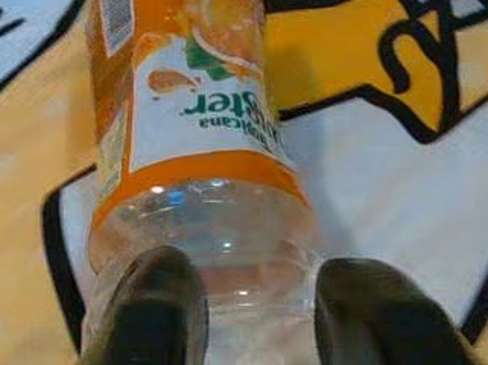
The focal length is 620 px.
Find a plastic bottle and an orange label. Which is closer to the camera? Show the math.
Plastic bottle: at (196, 174), depth ~ 13.3 cm
Orange label: at (175, 22), depth ~ 15.7 cm
Compare the depths: 13.3 < 15.7
Closer: plastic bottle
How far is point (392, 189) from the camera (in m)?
0.160
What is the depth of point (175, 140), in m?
0.135
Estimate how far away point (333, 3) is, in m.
0.212
